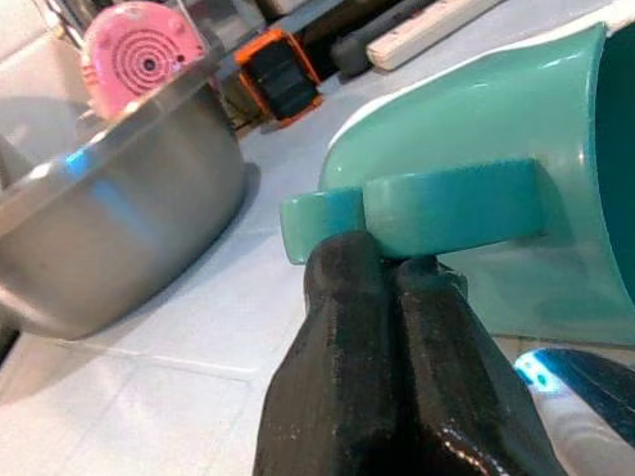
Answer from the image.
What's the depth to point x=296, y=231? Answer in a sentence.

Point x=296, y=231 lies at roughly 11.3 cm from the camera.

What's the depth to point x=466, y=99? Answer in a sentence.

Point x=466, y=99 lies at roughly 12.3 cm from the camera.

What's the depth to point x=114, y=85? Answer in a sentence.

Point x=114, y=85 lies at roughly 55.0 cm from the camera.

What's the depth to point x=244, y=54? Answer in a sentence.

Point x=244, y=54 lies at roughly 52.1 cm from the camera.

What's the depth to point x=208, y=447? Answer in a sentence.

Point x=208, y=447 lies at roughly 20.7 cm from the camera.

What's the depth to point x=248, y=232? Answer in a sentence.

Point x=248, y=232 lies at roughly 38.0 cm from the camera.

